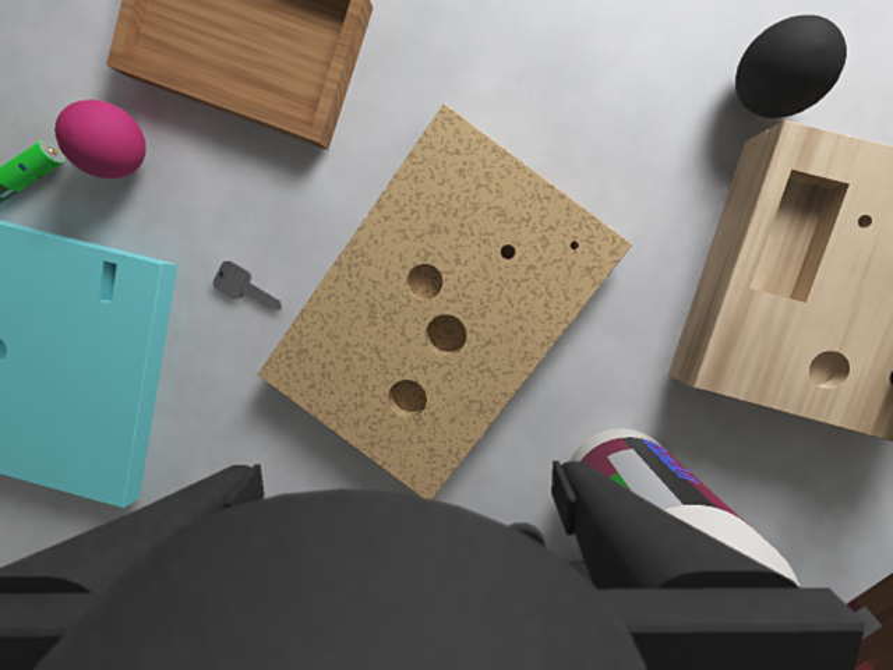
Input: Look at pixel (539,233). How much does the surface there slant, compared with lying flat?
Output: roughly 0°
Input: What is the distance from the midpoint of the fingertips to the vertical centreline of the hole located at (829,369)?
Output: roughly 18 cm
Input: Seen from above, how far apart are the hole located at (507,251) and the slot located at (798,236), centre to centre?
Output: roughly 14 cm
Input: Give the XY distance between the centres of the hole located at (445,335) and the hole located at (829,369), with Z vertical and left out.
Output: roughly 19 cm
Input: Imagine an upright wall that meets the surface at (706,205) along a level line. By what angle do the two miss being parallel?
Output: roughly 90°
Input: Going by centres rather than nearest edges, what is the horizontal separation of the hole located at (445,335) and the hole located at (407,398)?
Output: roughly 4 cm
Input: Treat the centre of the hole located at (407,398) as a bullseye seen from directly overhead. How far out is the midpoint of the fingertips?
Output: roughly 3 cm
